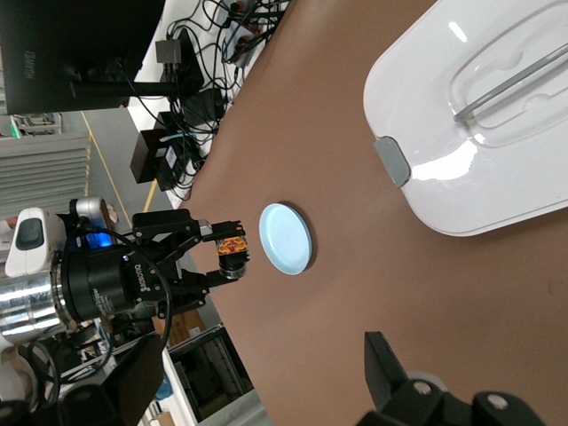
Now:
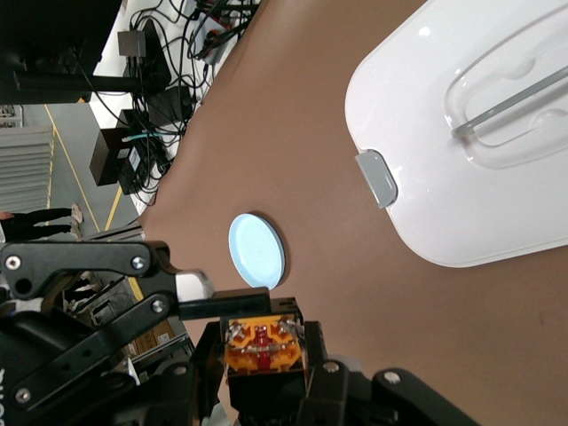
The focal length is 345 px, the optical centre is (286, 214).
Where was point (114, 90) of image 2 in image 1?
[154, 95]
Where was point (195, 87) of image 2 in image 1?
[227, 88]
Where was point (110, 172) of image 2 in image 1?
[149, 170]
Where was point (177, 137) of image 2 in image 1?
[210, 135]
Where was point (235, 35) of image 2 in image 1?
[263, 40]
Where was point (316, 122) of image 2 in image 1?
[339, 115]
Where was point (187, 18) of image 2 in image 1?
[220, 26]
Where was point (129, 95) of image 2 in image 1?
[165, 98]
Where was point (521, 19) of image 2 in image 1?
[510, 19]
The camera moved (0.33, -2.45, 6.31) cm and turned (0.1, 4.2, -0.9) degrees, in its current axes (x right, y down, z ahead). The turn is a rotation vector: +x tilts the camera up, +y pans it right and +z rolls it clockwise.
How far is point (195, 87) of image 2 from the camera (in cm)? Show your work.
Same point in image 1: (227, 88)
Lens distortion: small
Without the rotation = (227, 88) rotated by (-0.1, -4.2, 0.9) degrees = (203, 86)
Parallax in x = 203 - 195 = 8 px, too small to triangulate
Depth ≈ 83.2 cm
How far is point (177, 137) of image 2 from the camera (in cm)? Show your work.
Same point in image 1: (210, 135)
Lens distortion: small
Without the rotation = (210, 135) rotated by (-0.1, -4.2, 0.9) degrees = (184, 133)
Parallax in x = 184 - 177 = 7 px, too small to triangulate
Depth ≈ 93.8 cm
